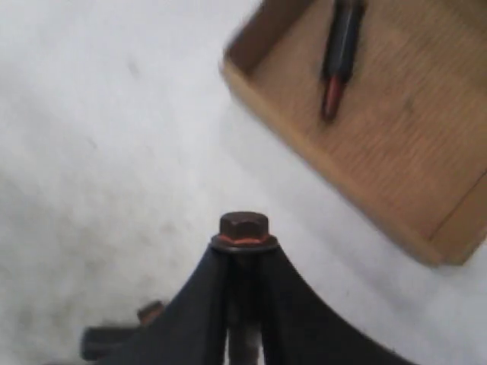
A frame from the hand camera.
The cardboard box seen at [403, 150] stays where it is. Does the coppery bolt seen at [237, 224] need to be moved left or right to reach it? Answer: Right.
On the screen, to get to the cardboard box seen at [403, 150], which vertical direction does the coppery bolt need to take? Answer: Up.
How does the coppery bolt compare with the cardboard box seen at [403, 150] in distance from the camera? Answer farther or closer. Answer: Closer.
